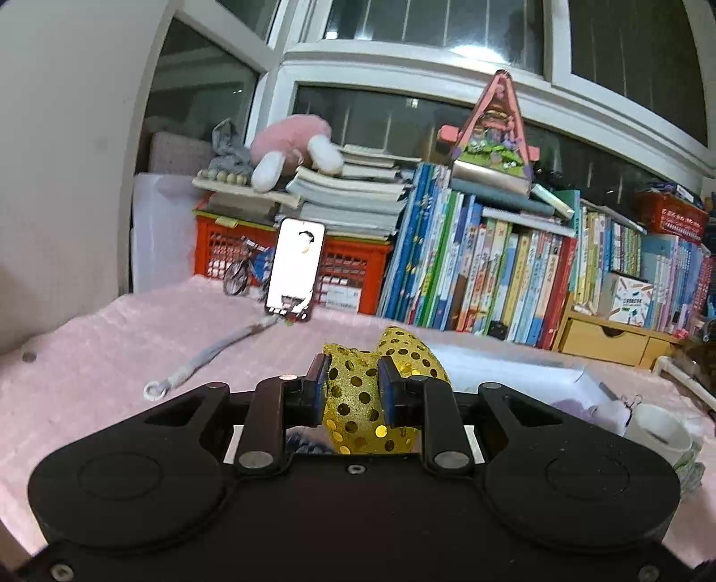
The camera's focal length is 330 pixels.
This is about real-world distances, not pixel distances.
distance from the spot at (535,117) to the spot at (236,354): 0.799 meters
distance from the spot at (493,102) to the spot at (390,216): 0.355 meters
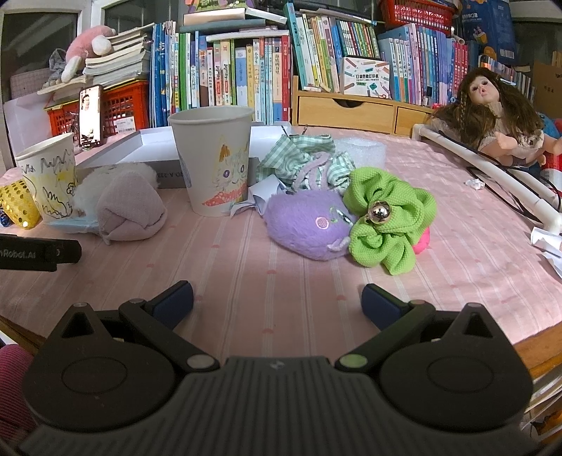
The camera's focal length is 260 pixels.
distance from the spot at (227,185) to the spot at (369,143): 0.151 meters
distance from the spot at (370,51) to the spot at (423,100): 0.184 meters
